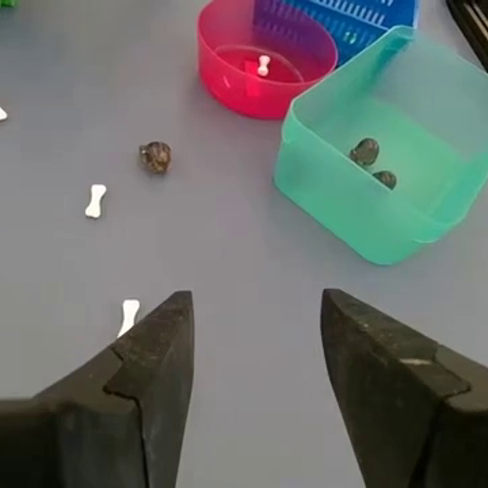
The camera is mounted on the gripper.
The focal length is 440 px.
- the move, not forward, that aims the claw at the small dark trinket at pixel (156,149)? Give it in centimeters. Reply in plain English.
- Jog 5.2 cm to the left and 0.8 cm up.
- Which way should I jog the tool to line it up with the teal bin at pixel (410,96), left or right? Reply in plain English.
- Right, as far as I can tell.
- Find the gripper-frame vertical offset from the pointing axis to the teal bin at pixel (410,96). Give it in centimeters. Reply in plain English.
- Jog 4.0 cm up.
